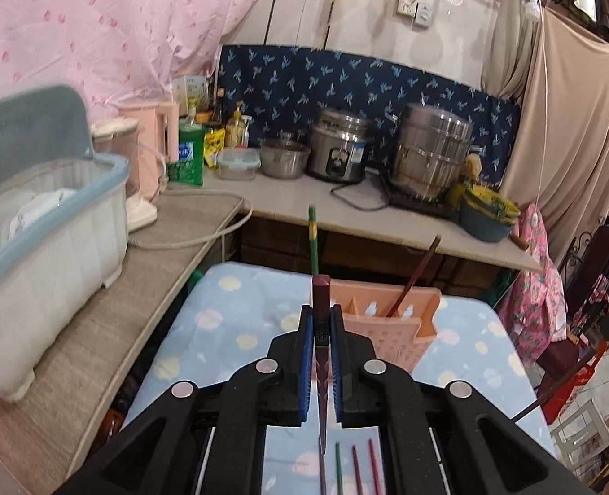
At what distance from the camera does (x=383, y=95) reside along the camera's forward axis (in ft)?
3.38

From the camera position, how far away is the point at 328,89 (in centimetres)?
105.5

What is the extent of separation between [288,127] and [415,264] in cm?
82.8

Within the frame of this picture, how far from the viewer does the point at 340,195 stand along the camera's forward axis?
0.91 m

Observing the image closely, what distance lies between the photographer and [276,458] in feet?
0.87

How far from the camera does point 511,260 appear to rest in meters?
0.75

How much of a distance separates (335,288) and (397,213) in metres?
0.61

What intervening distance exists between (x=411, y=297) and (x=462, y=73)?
4.213 feet

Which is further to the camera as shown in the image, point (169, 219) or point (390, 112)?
point (390, 112)

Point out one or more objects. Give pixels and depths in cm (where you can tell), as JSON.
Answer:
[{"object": "pink holder", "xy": [388, 322], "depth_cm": 30.4}, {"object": "green chopstick", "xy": [313, 237]}, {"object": "dotted blue cloth", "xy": [231, 331], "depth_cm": 43.3}, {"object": "dark red chopstick", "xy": [322, 308], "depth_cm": 11.3}]

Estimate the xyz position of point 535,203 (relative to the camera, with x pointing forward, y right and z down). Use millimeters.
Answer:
(989, 1128, -212)

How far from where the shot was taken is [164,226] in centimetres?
54.8

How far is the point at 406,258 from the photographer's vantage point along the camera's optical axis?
2.870 ft

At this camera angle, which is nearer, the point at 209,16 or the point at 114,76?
the point at 114,76

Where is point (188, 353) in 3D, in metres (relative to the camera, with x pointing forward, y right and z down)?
(0.378, -0.181, 0.163)

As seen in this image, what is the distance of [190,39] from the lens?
752 millimetres

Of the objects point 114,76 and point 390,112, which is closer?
point 114,76

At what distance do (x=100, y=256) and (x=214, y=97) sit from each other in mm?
996
